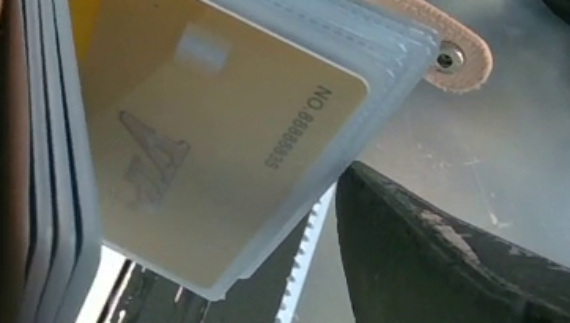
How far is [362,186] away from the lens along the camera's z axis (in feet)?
0.442

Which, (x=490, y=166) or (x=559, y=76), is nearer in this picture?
(x=490, y=166)

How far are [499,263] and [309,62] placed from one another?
1.54 inches

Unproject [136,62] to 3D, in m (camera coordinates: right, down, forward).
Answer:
(-0.026, -0.017, 0.115)

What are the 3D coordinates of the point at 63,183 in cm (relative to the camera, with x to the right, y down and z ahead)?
(-2.7, 0.3, 8.1)

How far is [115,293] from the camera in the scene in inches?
16.84

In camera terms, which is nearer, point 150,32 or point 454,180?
point 150,32

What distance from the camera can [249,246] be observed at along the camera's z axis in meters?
0.139

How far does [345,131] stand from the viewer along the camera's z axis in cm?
11.7

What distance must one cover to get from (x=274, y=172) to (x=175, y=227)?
27mm

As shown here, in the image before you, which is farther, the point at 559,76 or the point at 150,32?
the point at 559,76

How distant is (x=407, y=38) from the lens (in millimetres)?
113

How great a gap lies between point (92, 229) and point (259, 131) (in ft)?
0.144

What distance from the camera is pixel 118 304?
0.427 metres

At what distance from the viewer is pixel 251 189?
12.8cm

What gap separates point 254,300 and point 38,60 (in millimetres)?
416

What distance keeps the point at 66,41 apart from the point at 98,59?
0.025 metres

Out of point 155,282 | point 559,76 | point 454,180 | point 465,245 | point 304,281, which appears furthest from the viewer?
point 559,76

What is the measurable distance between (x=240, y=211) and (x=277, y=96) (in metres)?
0.029

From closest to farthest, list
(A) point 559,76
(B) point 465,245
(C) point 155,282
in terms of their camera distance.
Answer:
(B) point 465,245 < (C) point 155,282 < (A) point 559,76

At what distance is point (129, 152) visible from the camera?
12.7 centimetres

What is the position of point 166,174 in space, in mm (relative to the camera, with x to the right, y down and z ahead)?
(-23, 2, 129)

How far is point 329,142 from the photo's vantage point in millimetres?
118
